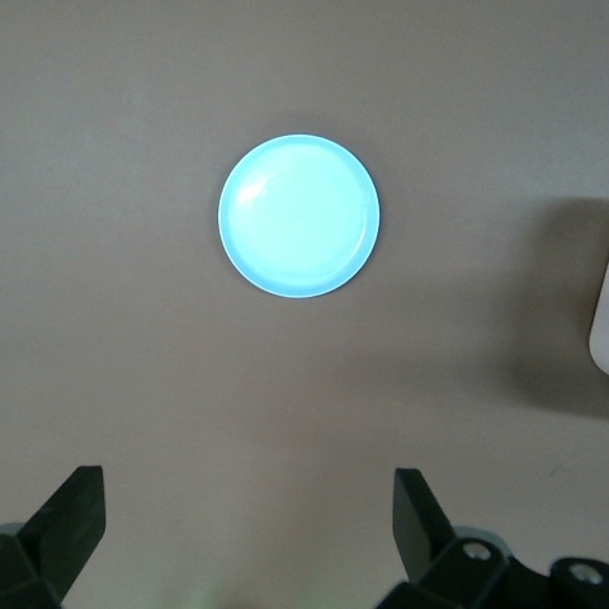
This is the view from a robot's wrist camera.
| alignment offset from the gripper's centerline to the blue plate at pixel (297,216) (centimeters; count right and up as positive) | (3.1, 13.5) |
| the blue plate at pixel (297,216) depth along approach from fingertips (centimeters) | 42.7 |
